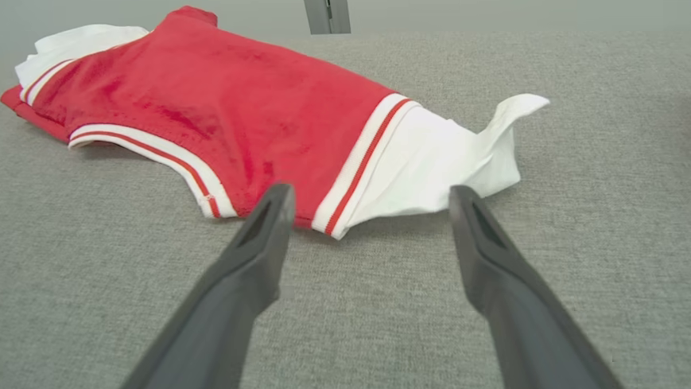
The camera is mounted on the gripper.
What's the front-to-back distance from the spot at pixel (543, 229) to the spot at pixel (145, 201), relative to the camera?
[A] 5 cm
[B] 3 cm
Answer:
[A] 5 cm
What's the front-to-back distance from the spot at pixel (394, 305) to the spot at pixel (572, 95), relative to the camera?
[A] 9 cm
[B] 16 cm
Answer:
[A] 9 cm
What's the front-to-back distance from the spot at pixel (613, 320) to the spot at pixel (417, 99), relative to the camera?
[A] 19 cm
[B] 12 cm
Answer:
[B] 12 cm
Tell me how far into the scene the spot at pixel (634, 219) sits, measured from the camera.
[A] 33 cm
[B] 18 cm
[C] 60 cm
[D] 110 cm
Answer:
[B] 18 cm
how far is it the spot at pixel (634, 219) to the spot at pixel (394, 305)
[A] 23 cm
[B] 12 cm
Answer:
[B] 12 cm
what is distance between the spot at pixel (417, 99) and the spot at pixel (572, 95)
[A] 21 cm
[B] 11 cm
Answer:
[B] 11 cm
The spot at pixel (145, 201) to the spot at pixel (613, 320), how far?
[A] 50 cm
[B] 24 cm
[C] 12 cm
Answer:
[B] 24 cm
